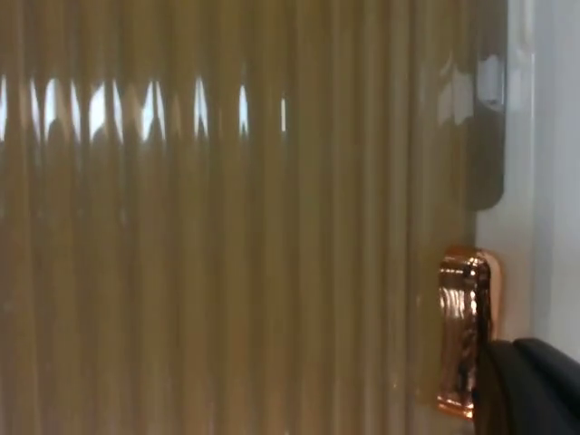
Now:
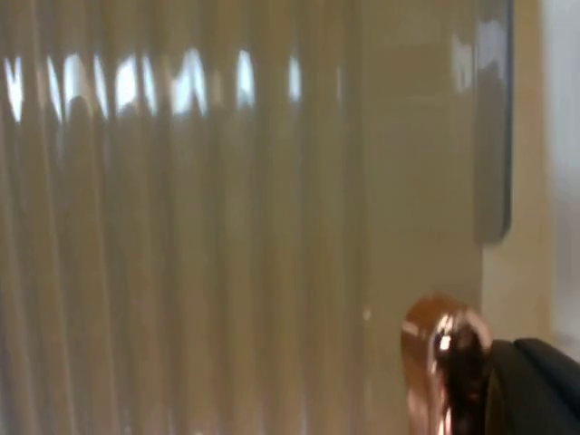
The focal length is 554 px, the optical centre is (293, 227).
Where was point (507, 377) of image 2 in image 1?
on the gripper
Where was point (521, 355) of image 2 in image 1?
on the gripper
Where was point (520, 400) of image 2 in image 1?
on the gripper
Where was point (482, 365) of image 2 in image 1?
on the gripper
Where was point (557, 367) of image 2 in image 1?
on the gripper
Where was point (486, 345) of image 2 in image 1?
on the gripper
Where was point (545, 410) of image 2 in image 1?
on the gripper
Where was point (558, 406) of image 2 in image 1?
on the gripper
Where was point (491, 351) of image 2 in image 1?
on the gripper
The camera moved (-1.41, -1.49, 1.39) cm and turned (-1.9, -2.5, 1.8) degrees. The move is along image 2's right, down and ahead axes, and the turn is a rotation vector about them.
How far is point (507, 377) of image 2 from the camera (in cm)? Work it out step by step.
Same point in image 1: it moves with the camera, so can't triangulate
Depth ~ 9.9 cm
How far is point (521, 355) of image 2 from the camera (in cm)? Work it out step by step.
Same point in image 1: it moves with the camera, so can't triangulate
Depth ~ 10.8 cm
